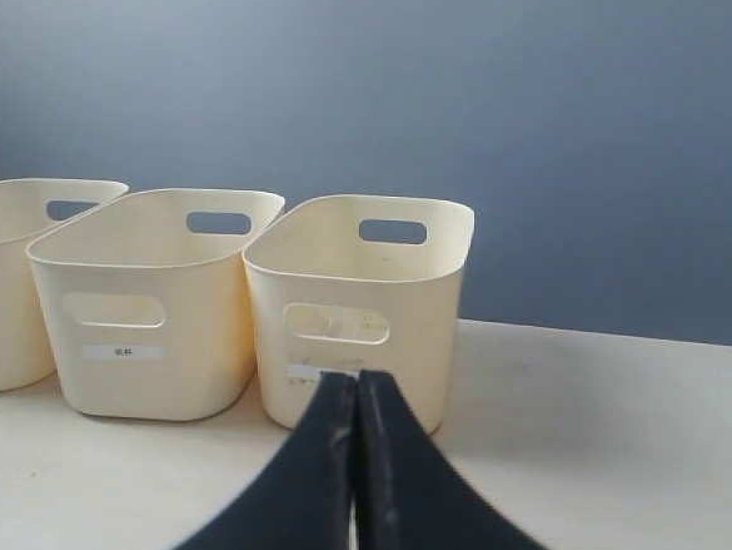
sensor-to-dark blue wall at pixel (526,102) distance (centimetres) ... 87
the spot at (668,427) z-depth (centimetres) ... 51
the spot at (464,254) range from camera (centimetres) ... 48
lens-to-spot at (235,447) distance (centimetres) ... 49
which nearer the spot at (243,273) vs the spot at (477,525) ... spot at (477,525)
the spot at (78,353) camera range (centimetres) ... 50
